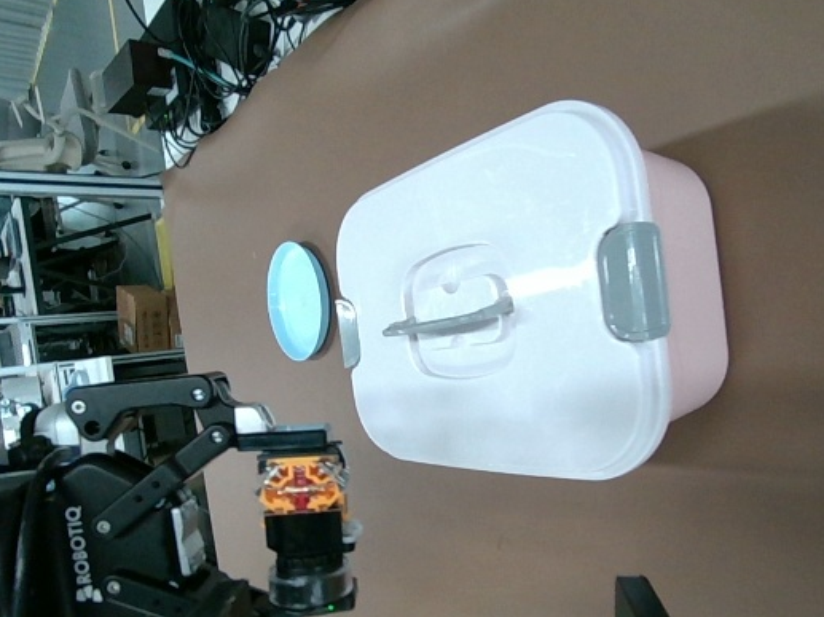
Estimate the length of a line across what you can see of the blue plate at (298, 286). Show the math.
Physical size ≈ 18.5 cm
Edge pixels: (299, 244), (299, 361)
Size in pixels = 361 − 244 = 117 px
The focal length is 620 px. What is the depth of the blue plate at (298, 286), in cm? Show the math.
Distance = focal length × physical size / size in pixels = 620 × 18.5 / 117 = 98.0 cm
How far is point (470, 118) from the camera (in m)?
0.64
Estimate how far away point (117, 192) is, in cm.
136.8
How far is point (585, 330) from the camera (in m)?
0.37
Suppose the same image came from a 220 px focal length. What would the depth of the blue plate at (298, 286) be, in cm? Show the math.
Distance = focal length × physical size / size in pixels = 220 × 18.5 / 117 = 34.8 cm
